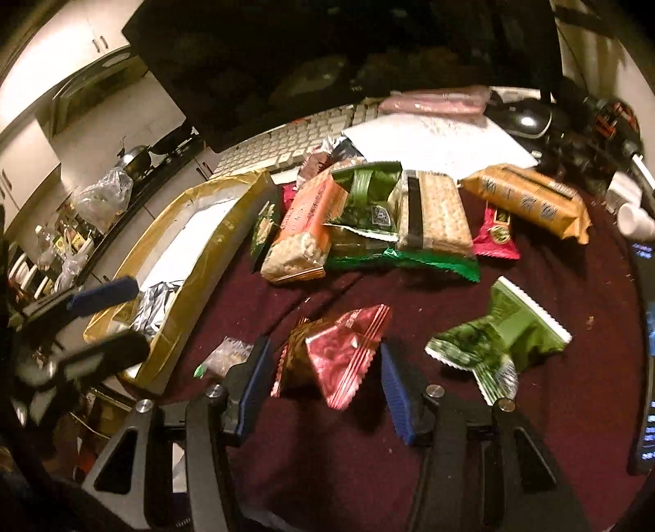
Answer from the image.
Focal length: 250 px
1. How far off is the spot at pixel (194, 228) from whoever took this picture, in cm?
roughly 34.3 centimeters
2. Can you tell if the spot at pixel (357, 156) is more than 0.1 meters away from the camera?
yep
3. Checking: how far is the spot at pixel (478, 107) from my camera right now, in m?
roughly 0.203 meters
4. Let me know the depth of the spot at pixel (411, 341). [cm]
roughly 12.5 centimeters
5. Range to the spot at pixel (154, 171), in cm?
roughly 103.6 centimeters
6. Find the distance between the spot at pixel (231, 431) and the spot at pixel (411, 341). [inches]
roughly 3.9 inches
